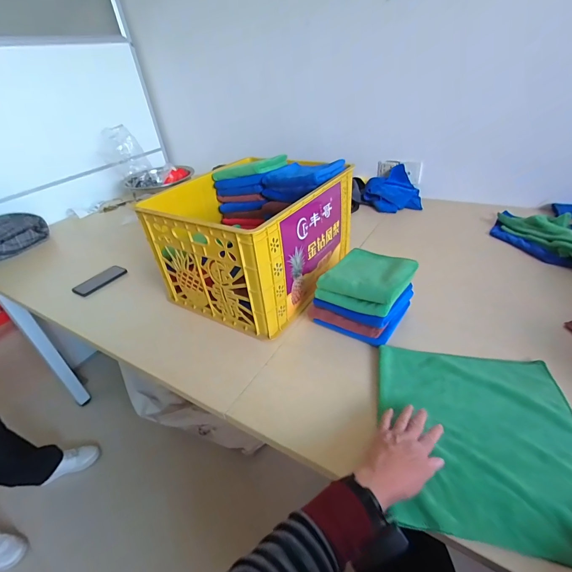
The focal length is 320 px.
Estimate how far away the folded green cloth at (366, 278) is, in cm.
71.0
